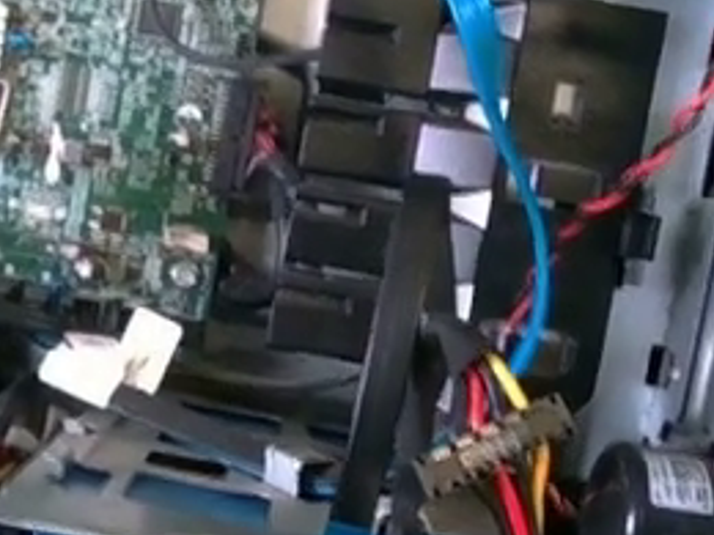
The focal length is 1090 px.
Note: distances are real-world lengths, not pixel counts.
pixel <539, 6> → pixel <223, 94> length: 11 cm
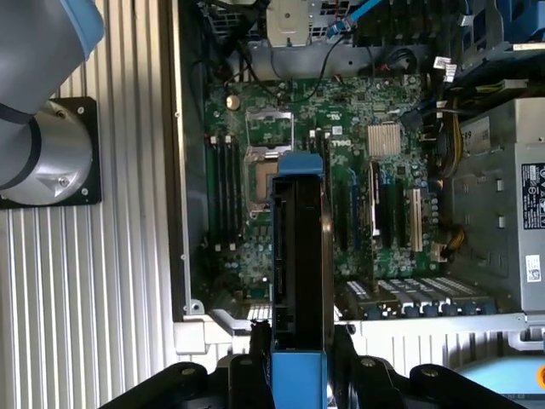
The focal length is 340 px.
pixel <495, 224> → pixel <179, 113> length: 35 cm
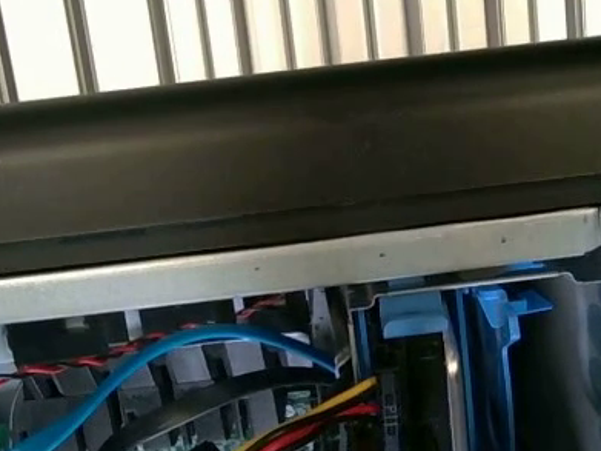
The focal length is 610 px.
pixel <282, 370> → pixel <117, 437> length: 5 cm
